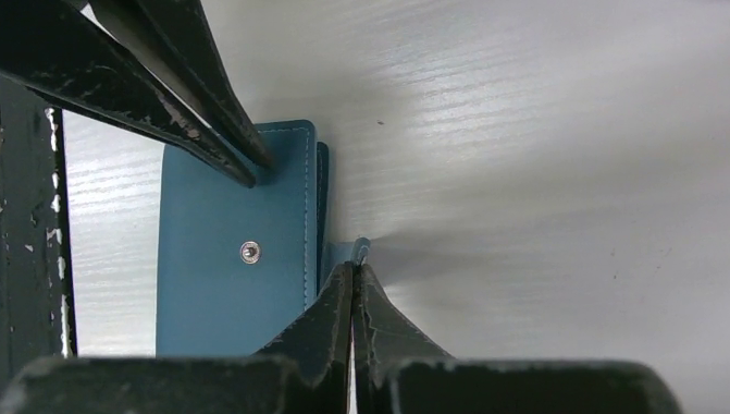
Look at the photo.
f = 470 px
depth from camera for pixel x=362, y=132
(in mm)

around 198 millimeters

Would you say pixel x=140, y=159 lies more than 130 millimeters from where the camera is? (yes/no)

yes

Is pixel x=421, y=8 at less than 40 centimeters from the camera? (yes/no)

yes

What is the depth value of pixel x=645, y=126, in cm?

around 16.7 centimeters

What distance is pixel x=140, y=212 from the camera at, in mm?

around 228 millimeters

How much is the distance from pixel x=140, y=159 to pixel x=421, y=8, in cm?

around 15.1 centimeters

